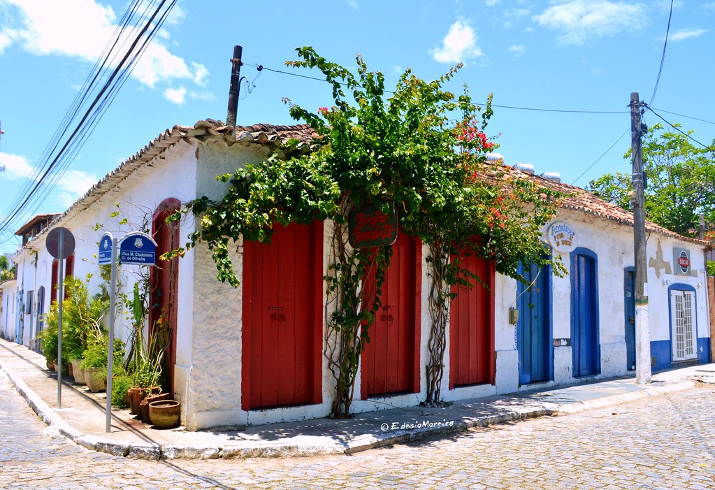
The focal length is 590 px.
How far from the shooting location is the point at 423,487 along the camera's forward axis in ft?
16.1

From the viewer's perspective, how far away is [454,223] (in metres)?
8.61

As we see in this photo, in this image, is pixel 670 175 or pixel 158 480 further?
pixel 670 175

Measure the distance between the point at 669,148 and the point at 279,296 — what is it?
78.6 feet

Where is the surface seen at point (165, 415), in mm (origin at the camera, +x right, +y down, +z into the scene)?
(-2174, 1929, 6676)

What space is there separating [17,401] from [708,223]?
23565 mm

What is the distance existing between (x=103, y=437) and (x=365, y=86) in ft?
16.7

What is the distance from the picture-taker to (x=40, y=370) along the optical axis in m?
12.5

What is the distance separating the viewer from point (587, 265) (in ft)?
41.6

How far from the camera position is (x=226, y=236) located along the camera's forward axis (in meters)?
6.80

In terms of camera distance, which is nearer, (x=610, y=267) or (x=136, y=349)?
(x=136, y=349)

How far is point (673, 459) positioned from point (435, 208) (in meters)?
3.74

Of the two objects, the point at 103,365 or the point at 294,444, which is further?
the point at 103,365

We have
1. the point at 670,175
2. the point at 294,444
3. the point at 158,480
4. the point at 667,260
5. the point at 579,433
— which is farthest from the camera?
the point at 670,175

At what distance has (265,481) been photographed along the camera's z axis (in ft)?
16.8

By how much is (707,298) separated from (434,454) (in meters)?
14.5

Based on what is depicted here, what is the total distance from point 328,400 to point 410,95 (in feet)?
13.6

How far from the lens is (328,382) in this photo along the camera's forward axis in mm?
7773

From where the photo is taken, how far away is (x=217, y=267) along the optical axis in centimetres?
627

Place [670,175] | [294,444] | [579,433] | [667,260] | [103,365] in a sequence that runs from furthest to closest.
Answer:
[670,175]
[667,260]
[103,365]
[579,433]
[294,444]

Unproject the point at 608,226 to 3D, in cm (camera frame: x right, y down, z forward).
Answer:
(558, -42, 1312)

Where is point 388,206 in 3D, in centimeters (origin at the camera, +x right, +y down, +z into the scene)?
(39, -47, 728)

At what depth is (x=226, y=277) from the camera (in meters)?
6.20
